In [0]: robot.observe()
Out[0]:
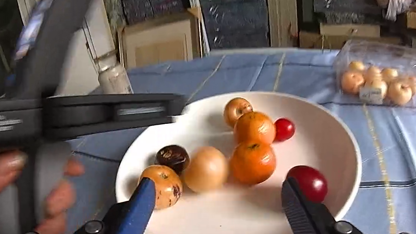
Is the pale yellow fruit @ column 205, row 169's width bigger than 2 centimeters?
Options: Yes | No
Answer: Yes
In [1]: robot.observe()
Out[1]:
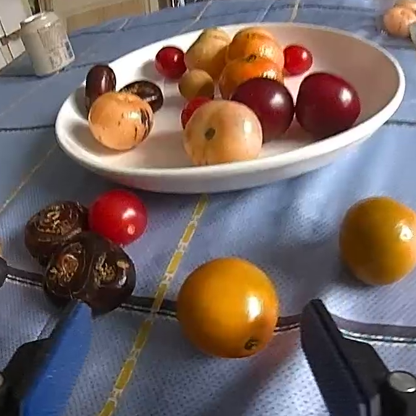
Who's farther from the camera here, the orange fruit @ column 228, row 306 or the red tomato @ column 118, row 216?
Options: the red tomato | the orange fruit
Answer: the red tomato
